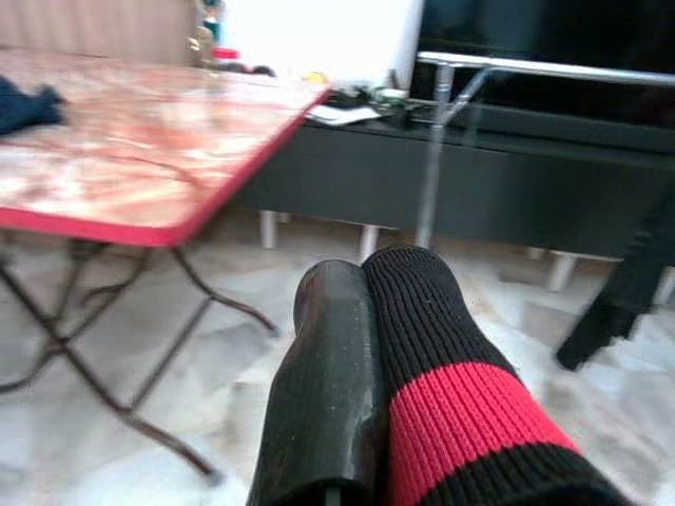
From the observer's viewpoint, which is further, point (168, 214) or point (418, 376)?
point (168, 214)

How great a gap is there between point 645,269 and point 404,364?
1.06 m

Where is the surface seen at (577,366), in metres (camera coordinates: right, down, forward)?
(0.642, 0.309, 1.147)

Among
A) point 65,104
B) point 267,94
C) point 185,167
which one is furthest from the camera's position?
point 267,94

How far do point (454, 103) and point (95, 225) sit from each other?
75.2cm

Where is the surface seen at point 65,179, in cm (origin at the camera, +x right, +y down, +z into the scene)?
(-26.9, -7.1, 41.4)

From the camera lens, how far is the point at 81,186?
0.41m

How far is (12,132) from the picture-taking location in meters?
0.51

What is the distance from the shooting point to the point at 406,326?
0.07m

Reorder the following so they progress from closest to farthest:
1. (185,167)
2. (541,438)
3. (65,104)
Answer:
(541,438) → (185,167) → (65,104)

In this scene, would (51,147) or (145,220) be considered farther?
(51,147)

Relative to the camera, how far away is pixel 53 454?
90.9cm

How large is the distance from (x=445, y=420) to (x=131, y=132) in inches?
23.29

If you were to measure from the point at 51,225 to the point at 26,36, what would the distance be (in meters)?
1.13

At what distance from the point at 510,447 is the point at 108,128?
2.060ft

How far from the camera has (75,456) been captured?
90.9 cm

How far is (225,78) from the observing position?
0.96m

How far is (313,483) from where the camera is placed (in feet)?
0.20

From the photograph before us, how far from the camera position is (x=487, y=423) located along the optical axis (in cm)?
6.2

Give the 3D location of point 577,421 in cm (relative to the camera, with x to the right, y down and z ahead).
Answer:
(61.2, 43.5, 109.1)

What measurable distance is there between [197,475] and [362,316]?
3.243 ft

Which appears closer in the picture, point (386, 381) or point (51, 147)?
point (386, 381)

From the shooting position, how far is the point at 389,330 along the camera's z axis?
0.07m
